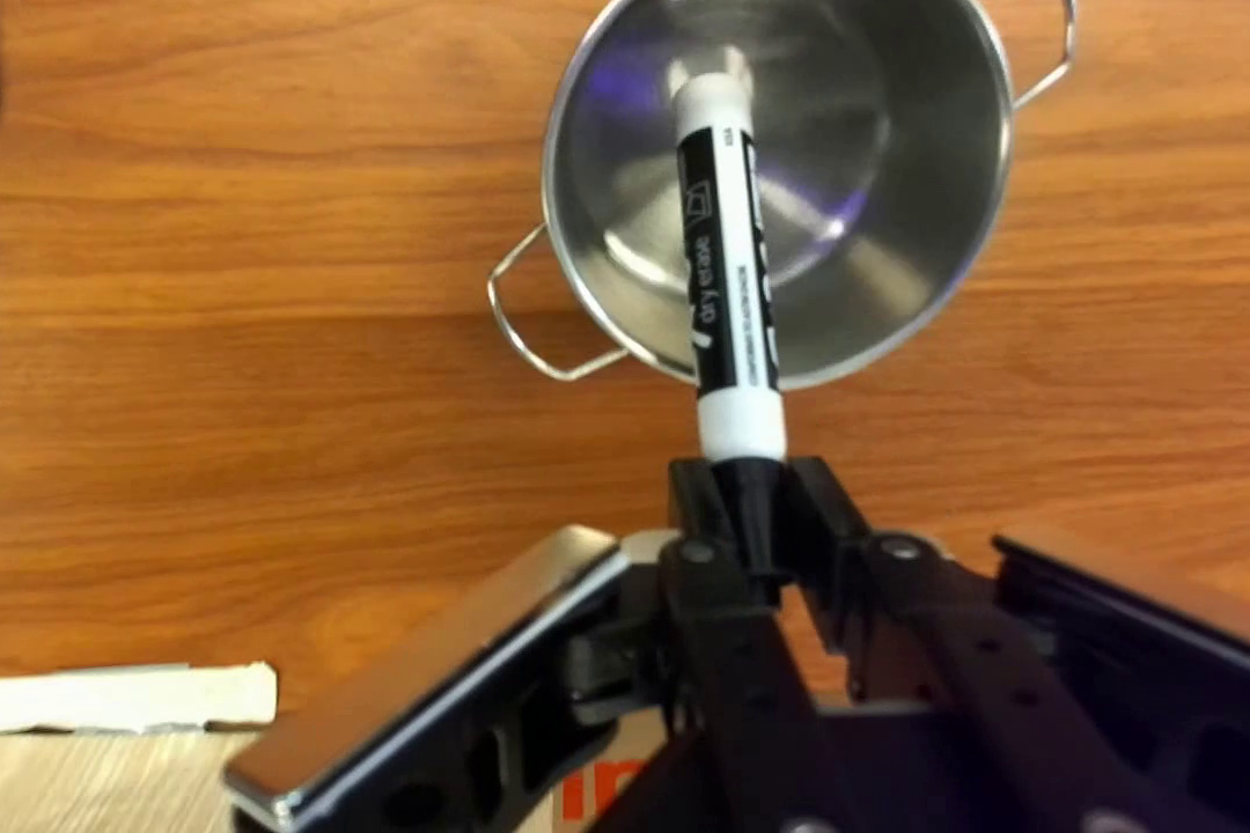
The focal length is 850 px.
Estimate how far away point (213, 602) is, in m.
0.29
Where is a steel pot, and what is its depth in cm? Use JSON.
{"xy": [887, 105], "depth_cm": 21.2}
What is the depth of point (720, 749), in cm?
8.0
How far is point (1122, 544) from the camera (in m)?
0.28
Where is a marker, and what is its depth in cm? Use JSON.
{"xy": [743, 424], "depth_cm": 16.5}
